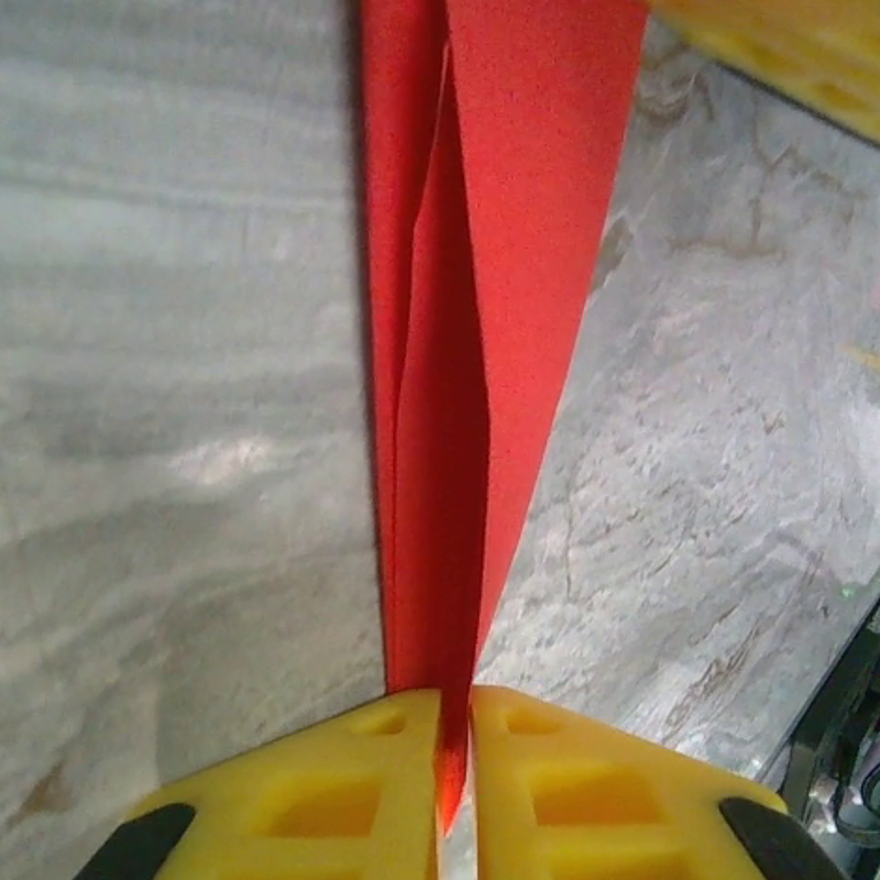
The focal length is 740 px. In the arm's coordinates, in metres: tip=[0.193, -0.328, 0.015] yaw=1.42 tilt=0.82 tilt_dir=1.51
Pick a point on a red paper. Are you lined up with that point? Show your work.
Red paper: pixel (495, 98)
Where the gripper would land if lowered vertically: (429, 713)
Gap right in the image ~ 0.006 m
Gap up in the image ~ 0.073 m
Image right, in the arm's axes = (cos(yaw), sin(yaw)) = (cos(1.42), sin(1.42)) = (0.150, 0.989)
Image up, in the arm's axes = (-sin(yaw), cos(yaw)) = (-0.989, 0.150)
Move = gap right * image right + gap up * image up = 0.006 * (0.150, 0.989) + 0.073 * (-0.989, 0.150) = (-0.071, 0.017) m
Goal = tip + move = (0.193, -0.328) + (-0.071, 0.017) = (0.122, -0.311) m
Distance to move = sqrt((-0.071)**2 + 0.017**2) = 0.073 m
Lined up (within 0.02 m)? 0.073 >= 0.02, so no
